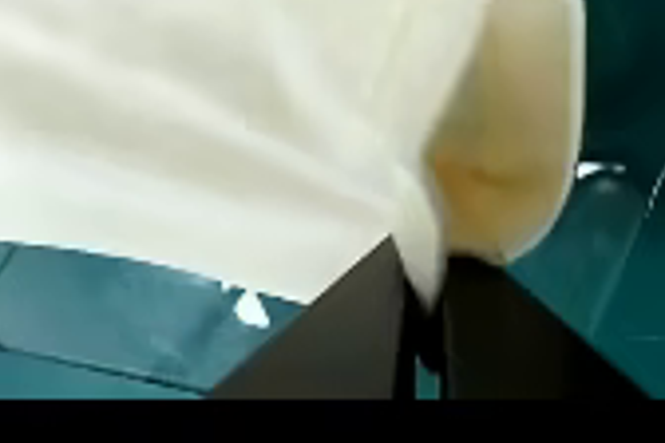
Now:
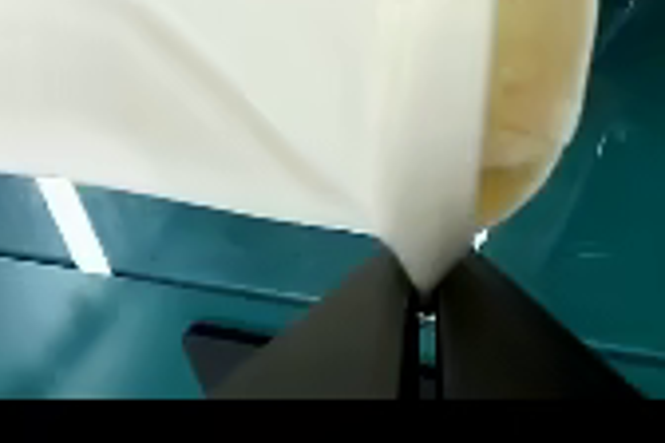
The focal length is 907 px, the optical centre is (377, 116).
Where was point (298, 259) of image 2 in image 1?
hidden
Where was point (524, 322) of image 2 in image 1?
on the gripper
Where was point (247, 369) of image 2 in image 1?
on the gripper
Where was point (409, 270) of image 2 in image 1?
on the gripper
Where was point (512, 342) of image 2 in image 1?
on the gripper
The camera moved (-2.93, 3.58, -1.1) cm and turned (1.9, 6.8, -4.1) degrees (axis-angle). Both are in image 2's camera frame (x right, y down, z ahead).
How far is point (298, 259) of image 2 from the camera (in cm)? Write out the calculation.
Same point in image 1: hidden, so can't triangulate
Estimated depth ≈ 25.7 cm
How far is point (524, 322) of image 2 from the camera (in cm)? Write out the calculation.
Same point in image 1: it moves with the camera, so can't triangulate
Estimated depth ≈ 12.3 cm
